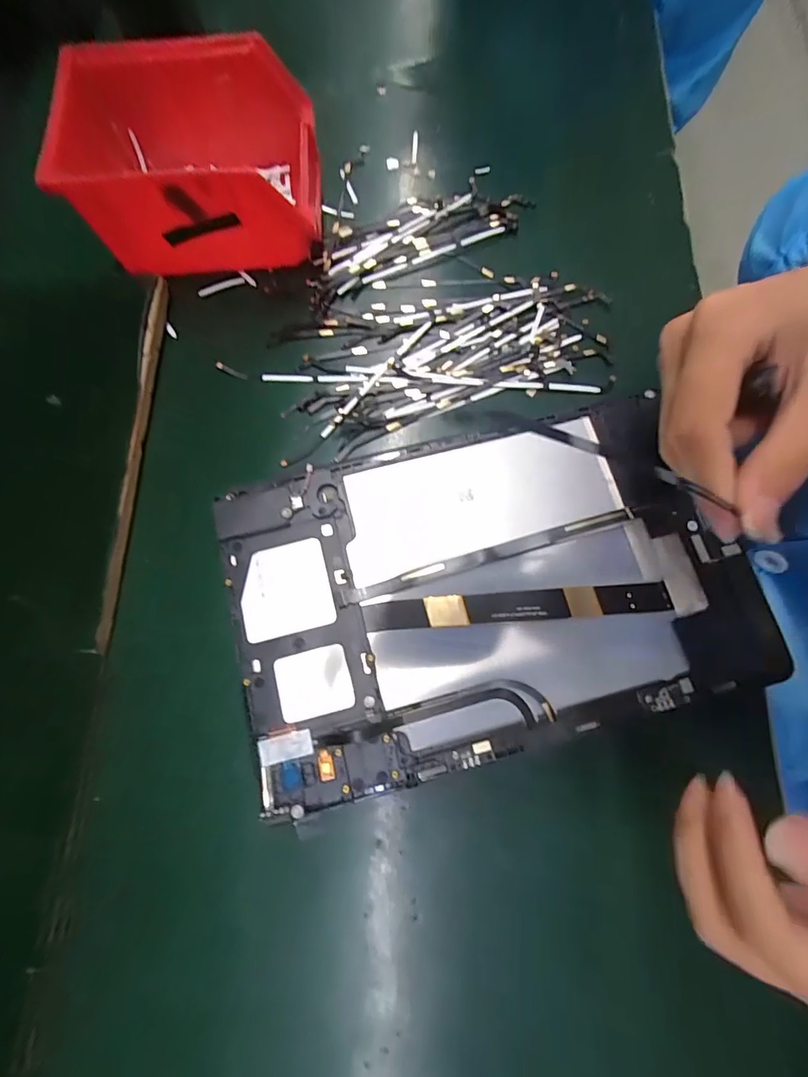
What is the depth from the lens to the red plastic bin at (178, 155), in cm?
29.0
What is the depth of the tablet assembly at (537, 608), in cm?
21.4
